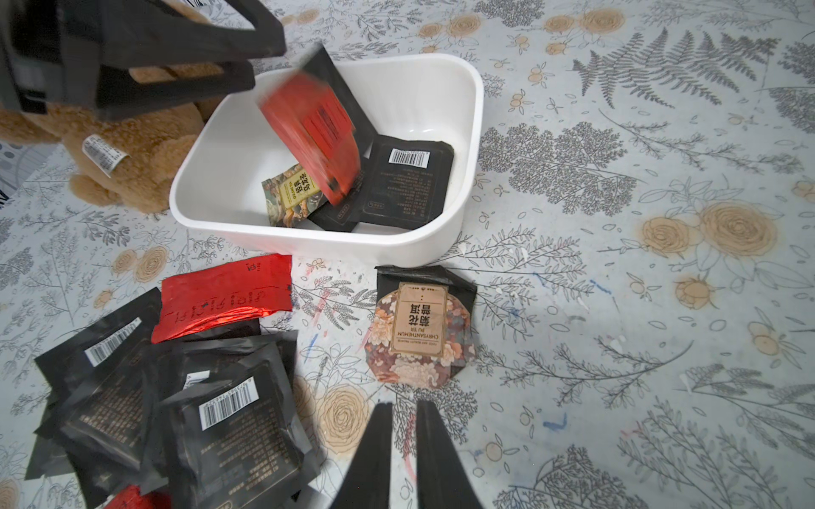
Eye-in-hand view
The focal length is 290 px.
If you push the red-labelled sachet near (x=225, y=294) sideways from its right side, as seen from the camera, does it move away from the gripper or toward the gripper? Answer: away from the gripper
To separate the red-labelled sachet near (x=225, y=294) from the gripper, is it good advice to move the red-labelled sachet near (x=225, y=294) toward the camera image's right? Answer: no
